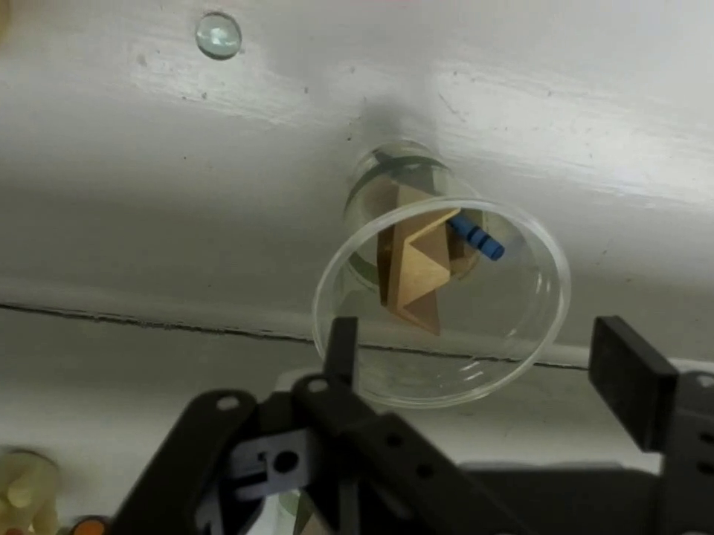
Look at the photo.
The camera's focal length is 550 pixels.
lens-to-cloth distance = Not visible.
pixel <571, 147> depth estimate = 285 millimetres.
pixel <467, 499> z-depth = 77 millimetres.
pixel of the blue crayon = <481, 237>
